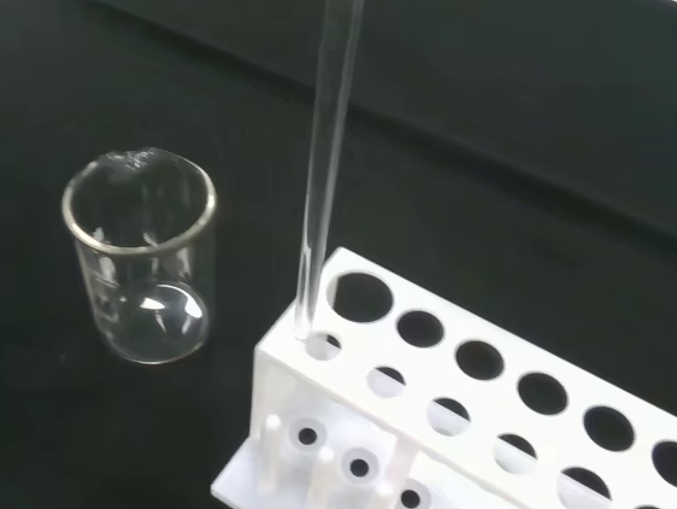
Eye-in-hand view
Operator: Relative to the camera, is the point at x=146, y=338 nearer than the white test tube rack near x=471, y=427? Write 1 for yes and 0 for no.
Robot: 0
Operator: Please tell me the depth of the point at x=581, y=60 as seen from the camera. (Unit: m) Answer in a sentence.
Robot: Relative to the camera, the point at x=581, y=60 sits at a depth of 0.645 m.
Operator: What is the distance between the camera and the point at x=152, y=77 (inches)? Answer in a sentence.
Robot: Seen from the camera, the point at x=152, y=77 lies at a depth of 22.3 in.
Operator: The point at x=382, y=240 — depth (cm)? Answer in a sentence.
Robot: Measured from the camera, the point at x=382, y=240 is 48.0 cm away.
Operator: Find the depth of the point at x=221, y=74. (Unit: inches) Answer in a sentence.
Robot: The point at x=221, y=74 lies at roughly 22.8 in from the camera.
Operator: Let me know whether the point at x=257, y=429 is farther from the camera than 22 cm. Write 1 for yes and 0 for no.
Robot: 1
